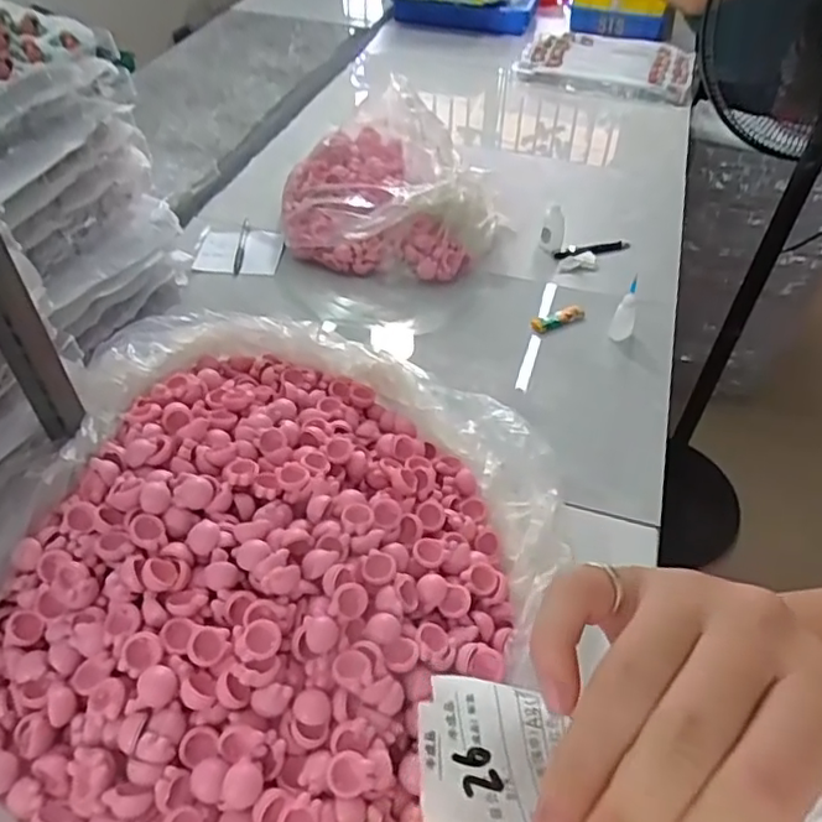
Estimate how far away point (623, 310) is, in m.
0.926
